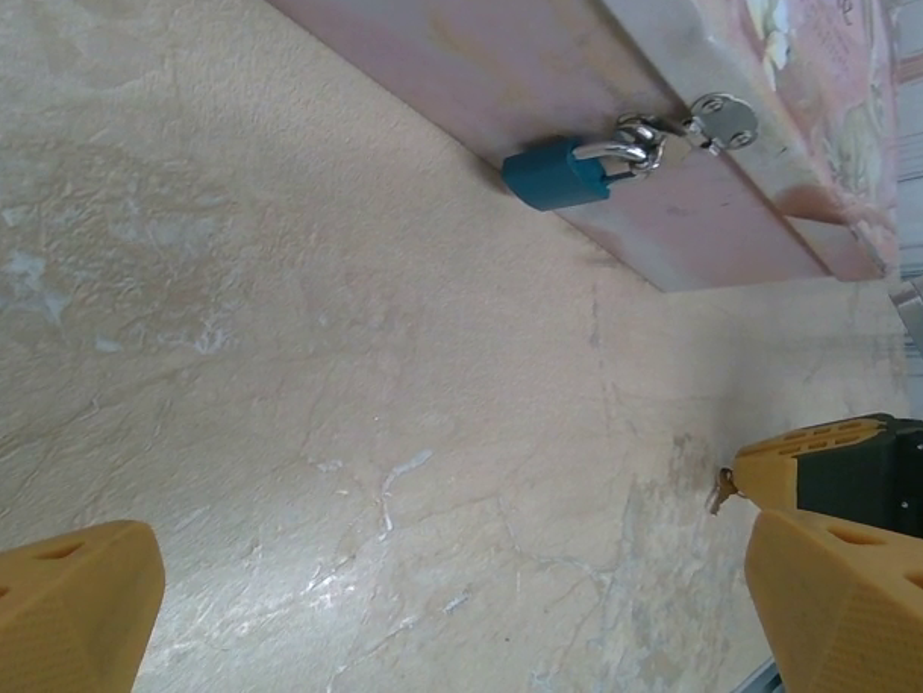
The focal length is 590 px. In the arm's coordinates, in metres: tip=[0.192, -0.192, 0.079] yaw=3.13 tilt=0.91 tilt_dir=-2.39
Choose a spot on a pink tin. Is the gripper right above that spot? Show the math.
Pink tin: pixel (464, 56)
Where the gripper would land: (263, 491)
Offset right in the picture ≈ 0.032 m
Offset up in the picture ≈ 0.108 m
Picture right, in the arm's axes = (cos(yaw), sin(yaw)) = (cos(3.13), sin(3.13)) = (-1.000, 0.012)
Picture up, in the arm's axes = (-sin(yaw), cos(yaw)) = (-0.012, -1.000)
Move = offset right · picture right + offset up · picture up = 0.032 · (-1.000, 0.012) + 0.108 · (-0.012, -1.000) = (-0.033, -0.108) m
Goal = tip + move = (0.192, -0.192) + (-0.033, -0.108) = (0.159, -0.300) m
Length of the move = √((-0.033)² + (-0.108)²) = 0.113 m
Lined up (within 0.02 m)? 0.113 ≥ 0.02, so no
